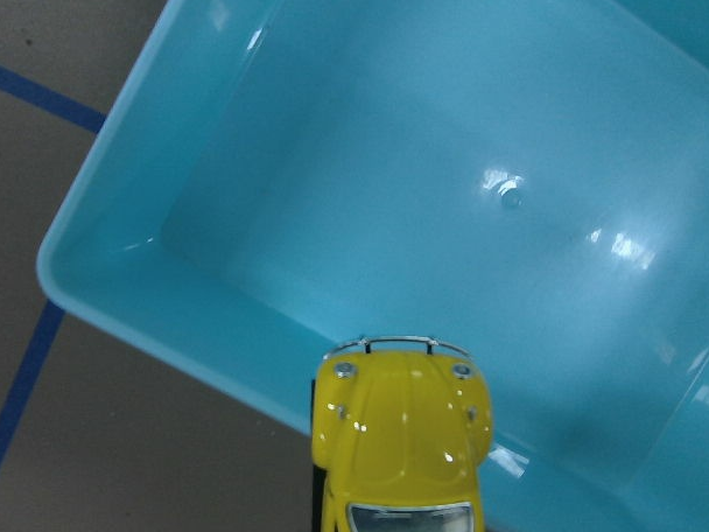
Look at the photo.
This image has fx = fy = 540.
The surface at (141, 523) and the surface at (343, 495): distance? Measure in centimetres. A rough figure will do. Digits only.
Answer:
22
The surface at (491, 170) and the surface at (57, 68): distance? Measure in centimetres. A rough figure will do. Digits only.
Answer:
21
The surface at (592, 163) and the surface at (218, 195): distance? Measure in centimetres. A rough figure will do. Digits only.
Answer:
19
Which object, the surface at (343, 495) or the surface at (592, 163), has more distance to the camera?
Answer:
surface at (592, 163)
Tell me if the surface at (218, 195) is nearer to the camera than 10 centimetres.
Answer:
nope
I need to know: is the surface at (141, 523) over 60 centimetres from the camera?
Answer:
nope
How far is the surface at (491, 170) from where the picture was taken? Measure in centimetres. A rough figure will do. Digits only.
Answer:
27
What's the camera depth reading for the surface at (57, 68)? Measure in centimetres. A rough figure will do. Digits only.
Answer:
25
